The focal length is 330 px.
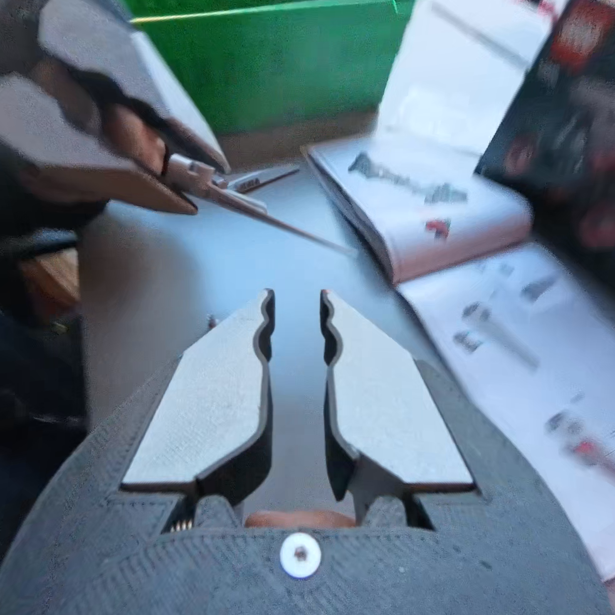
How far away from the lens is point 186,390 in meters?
0.082

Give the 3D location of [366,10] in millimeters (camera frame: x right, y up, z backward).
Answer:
(52, 263, -314)

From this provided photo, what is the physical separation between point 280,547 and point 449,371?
198 millimetres

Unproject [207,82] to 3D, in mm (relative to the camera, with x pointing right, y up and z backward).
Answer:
(-91, 201, -311)

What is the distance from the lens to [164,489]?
2.38 inches

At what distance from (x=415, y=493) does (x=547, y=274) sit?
267 millimetres

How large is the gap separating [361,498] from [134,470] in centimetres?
4.7

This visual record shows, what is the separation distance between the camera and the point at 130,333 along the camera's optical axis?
22.7cm

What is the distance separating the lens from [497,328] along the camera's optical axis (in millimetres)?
237

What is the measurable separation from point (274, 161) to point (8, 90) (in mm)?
231

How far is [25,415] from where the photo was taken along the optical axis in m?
0.235

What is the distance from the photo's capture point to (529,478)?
64 millimetres

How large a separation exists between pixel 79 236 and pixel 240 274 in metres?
0.141

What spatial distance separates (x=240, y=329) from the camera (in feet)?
0.349

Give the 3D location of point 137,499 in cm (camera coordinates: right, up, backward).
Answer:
(-3.1, -3.5, -5.8)

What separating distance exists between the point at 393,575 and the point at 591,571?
3.2 cm

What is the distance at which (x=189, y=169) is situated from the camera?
5.01 inches

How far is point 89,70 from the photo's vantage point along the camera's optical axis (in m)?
0.137
